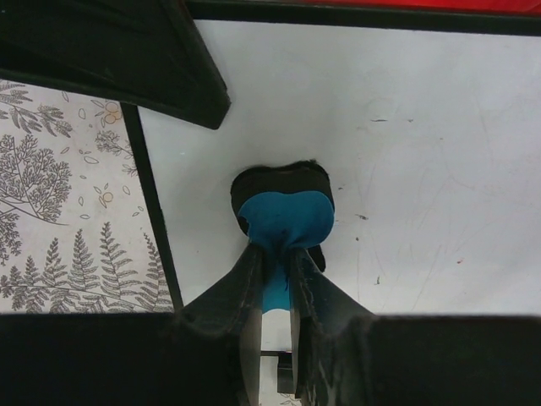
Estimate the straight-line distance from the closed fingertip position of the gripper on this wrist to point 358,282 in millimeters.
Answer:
59

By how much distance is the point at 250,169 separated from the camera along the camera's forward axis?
0.457 ft

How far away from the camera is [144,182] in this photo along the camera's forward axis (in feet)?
0.47

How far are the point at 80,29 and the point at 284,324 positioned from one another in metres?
0.17

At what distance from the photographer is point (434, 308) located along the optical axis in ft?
0.65

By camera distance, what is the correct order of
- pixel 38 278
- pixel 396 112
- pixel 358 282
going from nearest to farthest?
pixel 396 112, pixel 358 282, pixel 38 278

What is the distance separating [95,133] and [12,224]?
88mm

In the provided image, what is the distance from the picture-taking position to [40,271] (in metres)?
0.26

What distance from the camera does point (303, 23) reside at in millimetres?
104

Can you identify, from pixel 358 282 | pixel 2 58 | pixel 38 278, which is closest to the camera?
pixel 2 58

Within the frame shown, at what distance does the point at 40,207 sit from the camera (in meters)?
0.27

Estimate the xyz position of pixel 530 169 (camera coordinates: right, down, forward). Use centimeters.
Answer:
(10.0, -1.3, 13.8)

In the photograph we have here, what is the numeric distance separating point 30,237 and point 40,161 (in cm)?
5.7

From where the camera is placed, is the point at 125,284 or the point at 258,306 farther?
the point at 125,284

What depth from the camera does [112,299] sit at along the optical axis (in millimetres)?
259

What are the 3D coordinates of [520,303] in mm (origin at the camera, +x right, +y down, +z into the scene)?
(139, 56, 199)

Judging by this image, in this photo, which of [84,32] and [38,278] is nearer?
[84,32]

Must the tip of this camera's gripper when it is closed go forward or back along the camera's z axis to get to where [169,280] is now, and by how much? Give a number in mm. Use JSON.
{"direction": "forward", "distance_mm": 37}

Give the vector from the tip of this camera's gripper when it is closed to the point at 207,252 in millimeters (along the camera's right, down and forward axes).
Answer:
(-32, 4, 24)

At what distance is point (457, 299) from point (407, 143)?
0.365 feet

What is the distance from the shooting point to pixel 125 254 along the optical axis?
26.7 cm

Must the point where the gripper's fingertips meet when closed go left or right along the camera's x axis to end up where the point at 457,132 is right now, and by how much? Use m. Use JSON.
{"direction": "right", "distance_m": 0.063}

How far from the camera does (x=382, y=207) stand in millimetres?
152

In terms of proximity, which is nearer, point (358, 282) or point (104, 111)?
point (358, 282)

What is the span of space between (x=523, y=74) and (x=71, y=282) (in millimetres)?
282

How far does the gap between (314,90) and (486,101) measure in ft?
0.19

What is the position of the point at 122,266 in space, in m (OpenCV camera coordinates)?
(-0.106, 0.045, 0.265)
